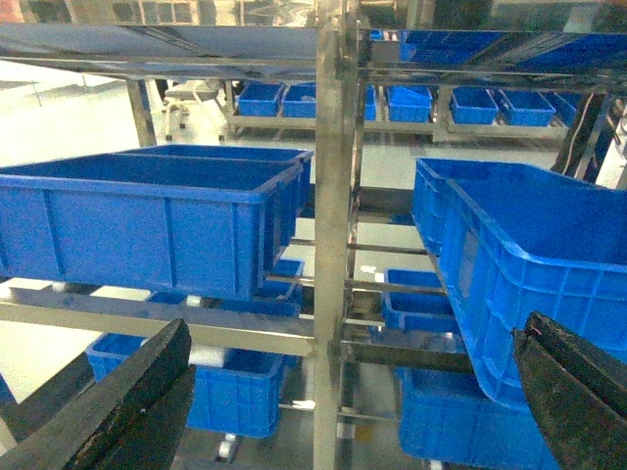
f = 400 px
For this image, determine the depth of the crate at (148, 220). 56.3 centimetres
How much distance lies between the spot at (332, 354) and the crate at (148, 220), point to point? 32.3 centimetres
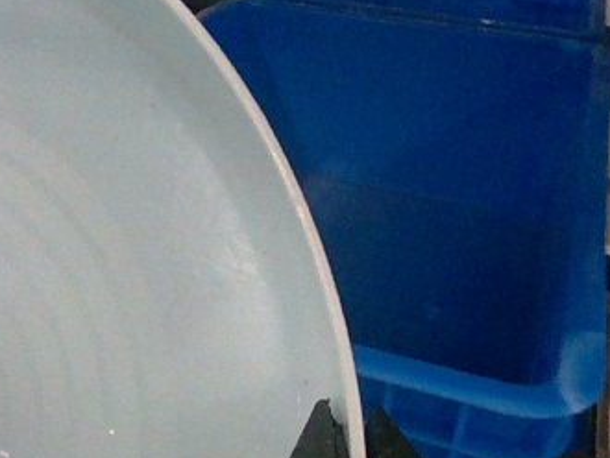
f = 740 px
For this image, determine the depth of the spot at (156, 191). 11.1 centimetres
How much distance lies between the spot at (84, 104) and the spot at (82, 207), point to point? 1.6 centimetres
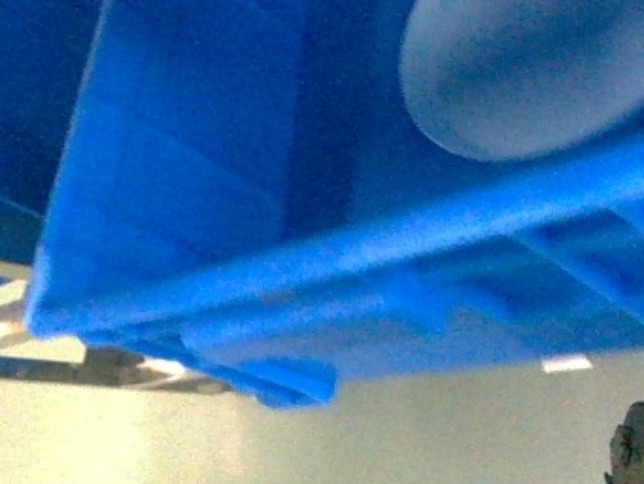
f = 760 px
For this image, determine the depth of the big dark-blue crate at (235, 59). 50.0 centimetres
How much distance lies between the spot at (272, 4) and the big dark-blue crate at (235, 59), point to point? 6.9 centimetres
